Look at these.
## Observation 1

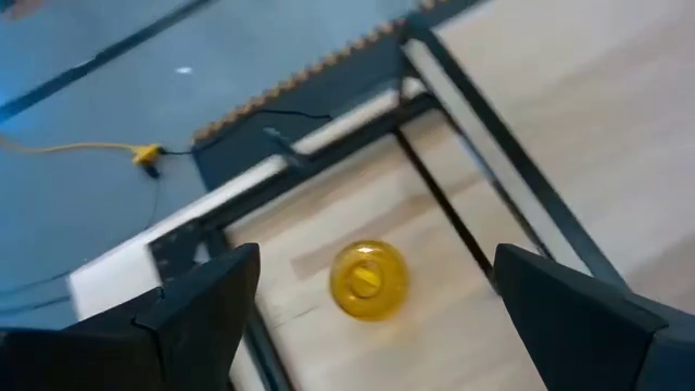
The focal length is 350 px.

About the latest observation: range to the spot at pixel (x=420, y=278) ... 0.35 m
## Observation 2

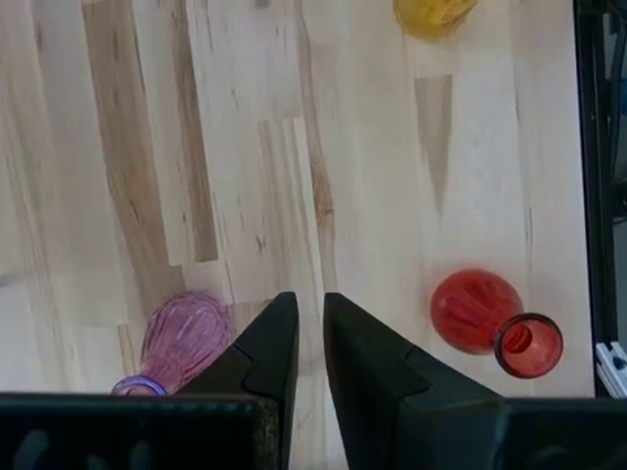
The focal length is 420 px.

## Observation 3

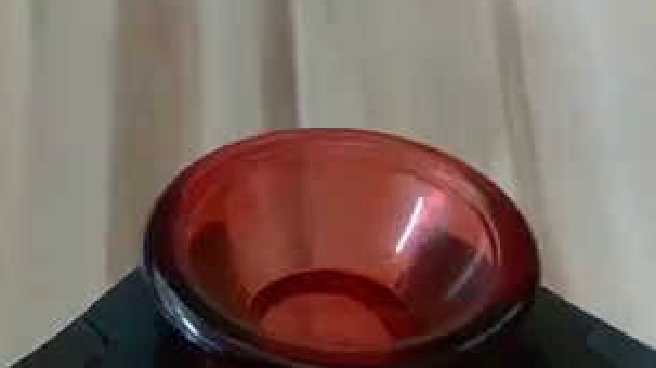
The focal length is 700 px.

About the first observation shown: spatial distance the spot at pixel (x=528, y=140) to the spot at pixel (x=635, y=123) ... 0.07 m
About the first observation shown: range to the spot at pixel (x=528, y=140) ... 0.22 m
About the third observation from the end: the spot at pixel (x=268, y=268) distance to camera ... 0.38 m
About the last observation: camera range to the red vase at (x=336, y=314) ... 0.09 m
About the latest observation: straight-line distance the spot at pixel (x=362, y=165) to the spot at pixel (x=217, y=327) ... 0.03 m
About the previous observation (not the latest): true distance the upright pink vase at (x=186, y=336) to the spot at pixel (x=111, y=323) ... 0.07 m
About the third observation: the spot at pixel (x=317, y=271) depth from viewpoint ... 0.10 m
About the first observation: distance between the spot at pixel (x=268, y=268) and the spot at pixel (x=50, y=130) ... 1.69 m
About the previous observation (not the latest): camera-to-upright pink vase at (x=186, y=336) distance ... 0.36 m
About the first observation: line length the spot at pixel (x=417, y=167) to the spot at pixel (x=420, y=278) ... 0.12 m
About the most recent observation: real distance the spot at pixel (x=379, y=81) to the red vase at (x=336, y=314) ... 0.23 m
